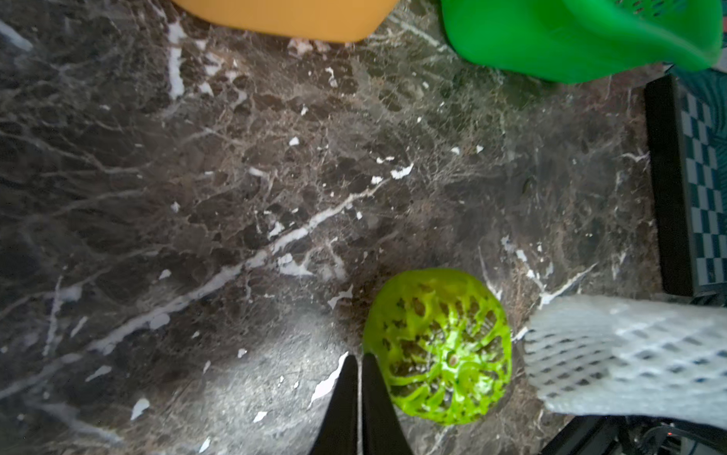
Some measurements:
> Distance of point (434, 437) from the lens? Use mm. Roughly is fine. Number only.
189
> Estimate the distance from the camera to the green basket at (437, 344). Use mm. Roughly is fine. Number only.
116
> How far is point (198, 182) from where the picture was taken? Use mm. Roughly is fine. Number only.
134
